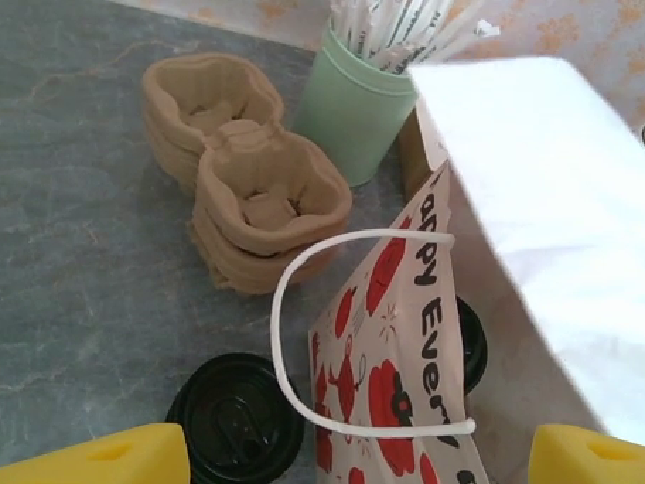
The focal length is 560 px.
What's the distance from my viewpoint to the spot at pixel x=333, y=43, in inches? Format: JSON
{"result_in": 18.2}
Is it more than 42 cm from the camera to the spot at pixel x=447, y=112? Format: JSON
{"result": false}
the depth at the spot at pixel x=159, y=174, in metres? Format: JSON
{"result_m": 0.529}
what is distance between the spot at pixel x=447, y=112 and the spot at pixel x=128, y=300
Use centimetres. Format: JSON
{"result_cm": 33.9}
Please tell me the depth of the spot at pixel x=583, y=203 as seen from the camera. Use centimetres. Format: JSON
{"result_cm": 19.8}
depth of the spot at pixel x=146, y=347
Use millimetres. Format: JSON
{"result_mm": 443}
